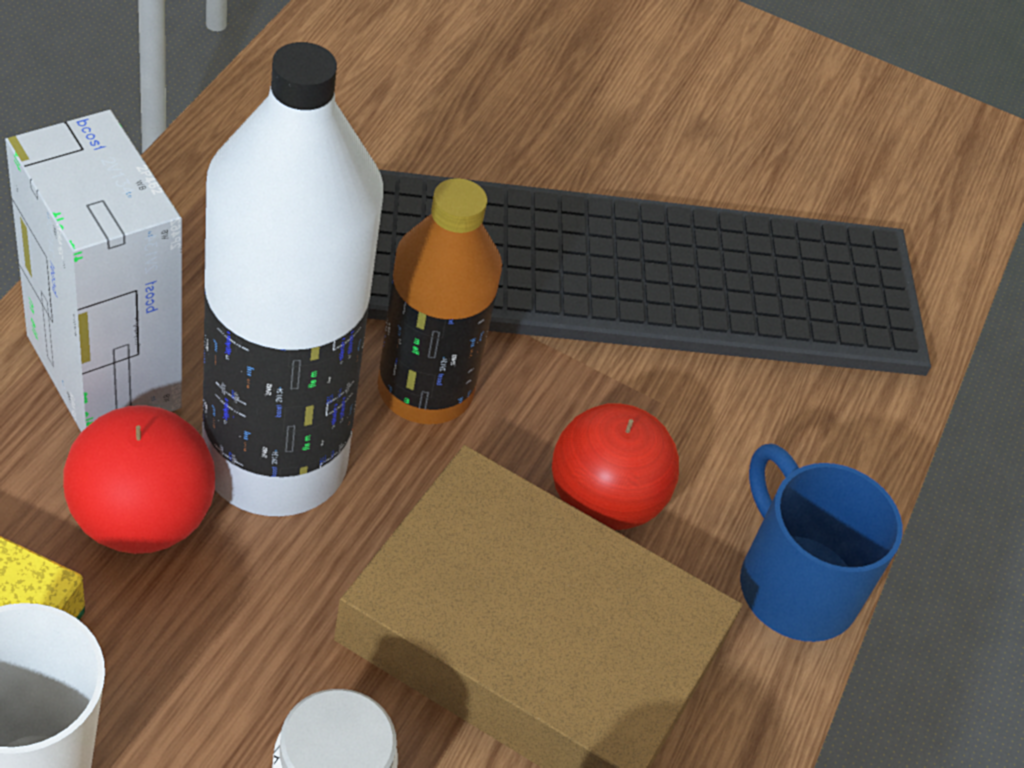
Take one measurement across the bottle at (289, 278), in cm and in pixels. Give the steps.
Physical size: about 8.5 cm
Edge pixels: (205, 277), (371, 280)
Apparent size = sqrt((371 - 205)^2 + (280 - 277)^2) = 166 px
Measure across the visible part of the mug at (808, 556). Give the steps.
Physical size: about 10.6 cm
Edge pixels: (784, 635), (837, 464)
Apparent size = sqrt((837 - 784)^2 + (635 - 464)^2) = 179 px
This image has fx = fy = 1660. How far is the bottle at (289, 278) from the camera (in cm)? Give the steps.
Distance = focal length * physical size / apparent size = 1660 * 8.5 / 166 = 85.0 cm
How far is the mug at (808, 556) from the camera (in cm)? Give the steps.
Distance = focal length * physical size / apparent size = 1660 * 10.6 / 179 = 98.3 cm
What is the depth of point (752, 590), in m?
0.988
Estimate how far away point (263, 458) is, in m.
0.940
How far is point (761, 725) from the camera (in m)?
0.947
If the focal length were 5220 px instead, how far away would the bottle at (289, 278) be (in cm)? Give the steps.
Distance = focal length * physical size / apparent size = 5220 * 8.5 / 166 = 267.3 cm
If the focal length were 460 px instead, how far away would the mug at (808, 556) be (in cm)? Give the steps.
Distance = focal length * physical size / apparent size = 460 * 10.6 / 179 = 27.2 cm
